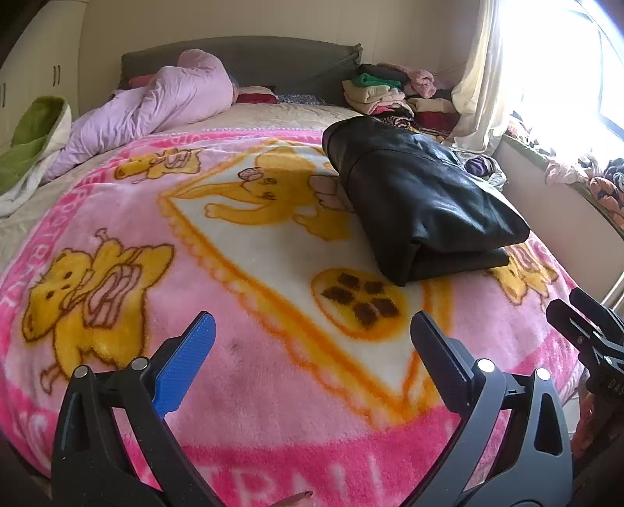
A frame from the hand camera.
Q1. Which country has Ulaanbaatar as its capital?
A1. Mongolia

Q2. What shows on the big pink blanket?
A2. It has yellow cartoon animals printed on it.

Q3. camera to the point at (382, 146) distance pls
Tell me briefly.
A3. Looks like 276 mm.

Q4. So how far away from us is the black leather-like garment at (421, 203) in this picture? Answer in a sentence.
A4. The camera is 202 mm from the black leather-like garment at (421, 203).

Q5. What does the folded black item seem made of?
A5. It seems to be made of leather or a leather-like material.

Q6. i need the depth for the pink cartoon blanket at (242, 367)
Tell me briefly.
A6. Close to 142 mm.

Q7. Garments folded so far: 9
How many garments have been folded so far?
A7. 9 garments

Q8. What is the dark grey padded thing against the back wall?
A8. It is the headboard of the bed.

